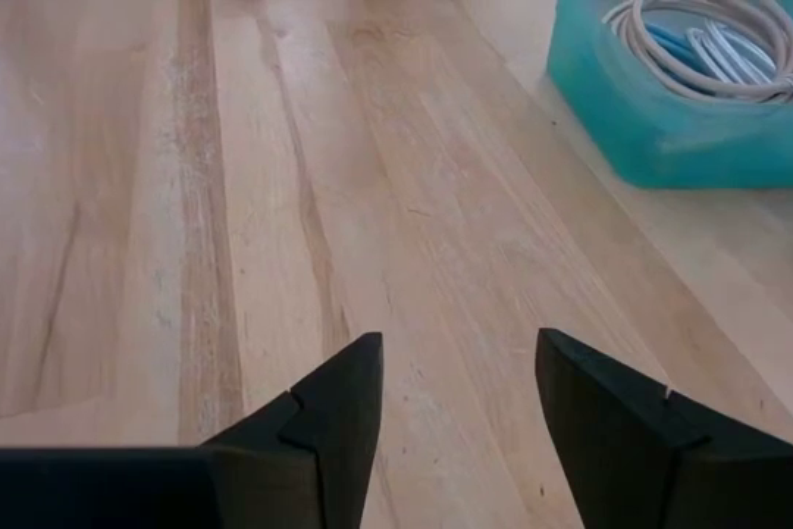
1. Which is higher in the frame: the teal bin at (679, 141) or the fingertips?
the teal bin at (679, 141)
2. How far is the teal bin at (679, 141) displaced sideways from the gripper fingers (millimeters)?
right by 157mm
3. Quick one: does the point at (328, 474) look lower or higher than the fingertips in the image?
lower
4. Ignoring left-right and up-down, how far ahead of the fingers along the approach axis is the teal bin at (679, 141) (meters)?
roughly 0.210m
